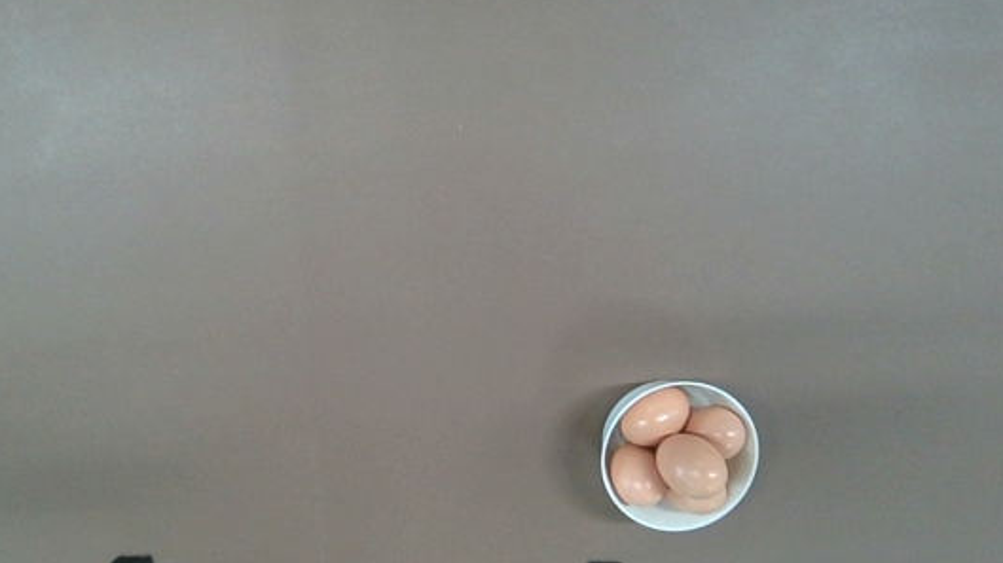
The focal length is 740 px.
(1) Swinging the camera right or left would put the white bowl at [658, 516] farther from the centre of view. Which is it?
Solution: left
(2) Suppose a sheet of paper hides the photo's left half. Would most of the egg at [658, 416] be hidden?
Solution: no
